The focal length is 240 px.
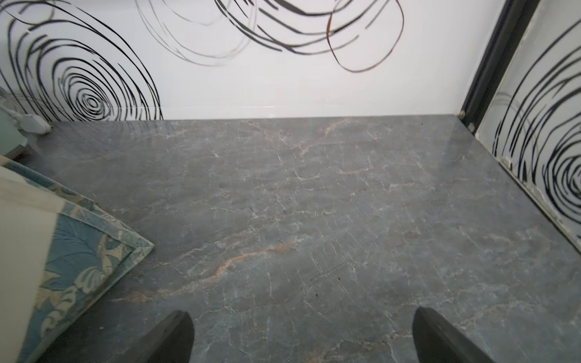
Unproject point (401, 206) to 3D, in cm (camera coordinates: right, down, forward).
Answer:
(13.1, 2.7, 27.1)

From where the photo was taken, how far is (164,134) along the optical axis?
435mm

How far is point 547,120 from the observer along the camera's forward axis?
11.75 inches

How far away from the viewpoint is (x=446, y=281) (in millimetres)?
204

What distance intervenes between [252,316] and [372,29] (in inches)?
16.54

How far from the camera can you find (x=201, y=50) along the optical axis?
1.440 ft

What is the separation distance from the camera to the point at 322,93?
1.488ft

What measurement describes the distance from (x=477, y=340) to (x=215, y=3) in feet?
1.688

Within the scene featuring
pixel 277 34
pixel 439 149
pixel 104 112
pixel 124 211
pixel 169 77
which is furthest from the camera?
pixel 104 112

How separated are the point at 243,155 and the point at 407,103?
0.322 m

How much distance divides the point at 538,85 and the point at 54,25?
78.8cm

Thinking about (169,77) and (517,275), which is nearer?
(517,275)

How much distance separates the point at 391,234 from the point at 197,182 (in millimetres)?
254

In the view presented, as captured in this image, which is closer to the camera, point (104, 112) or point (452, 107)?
point (452, 107)

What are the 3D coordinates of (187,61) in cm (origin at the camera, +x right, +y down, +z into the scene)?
(-19.0, -20.8, 45.3)

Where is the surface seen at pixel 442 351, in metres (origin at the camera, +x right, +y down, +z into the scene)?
(0.049, 0.052, 0.073)

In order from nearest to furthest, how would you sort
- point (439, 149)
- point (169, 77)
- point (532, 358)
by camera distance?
point (532, 358) → point (439, 149) → point (169, 77)

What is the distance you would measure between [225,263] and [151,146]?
273 millimetres

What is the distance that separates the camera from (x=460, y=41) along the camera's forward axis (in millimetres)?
375

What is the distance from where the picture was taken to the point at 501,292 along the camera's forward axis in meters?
0.193

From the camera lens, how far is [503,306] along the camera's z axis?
0.184 meters

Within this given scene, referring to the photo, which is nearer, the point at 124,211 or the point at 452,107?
the point at 124,211

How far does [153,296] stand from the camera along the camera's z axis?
21.9 centimetres
